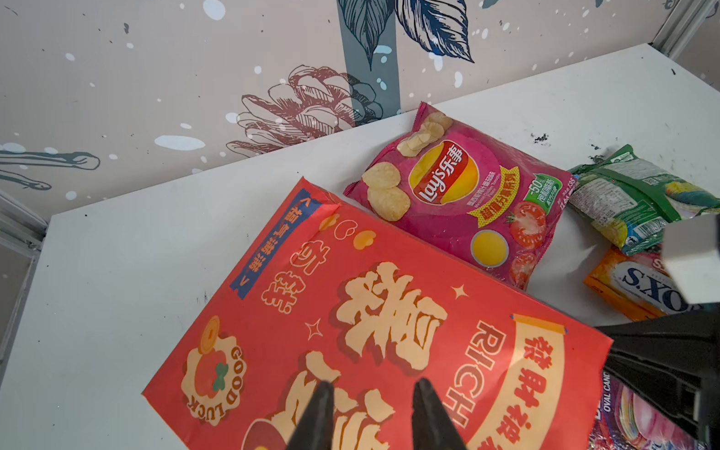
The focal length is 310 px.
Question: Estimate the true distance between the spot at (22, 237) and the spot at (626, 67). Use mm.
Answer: The distance is about 1061 millimeters.

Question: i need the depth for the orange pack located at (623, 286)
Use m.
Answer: About 0.334 meters.

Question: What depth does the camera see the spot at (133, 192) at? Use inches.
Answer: Estimated at 20.3 inches.

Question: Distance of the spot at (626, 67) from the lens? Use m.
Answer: It's about 0.550 meters away.

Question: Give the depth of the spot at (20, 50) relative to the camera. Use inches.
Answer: Around 14.0 inches.

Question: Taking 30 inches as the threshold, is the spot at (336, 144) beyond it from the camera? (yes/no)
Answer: No

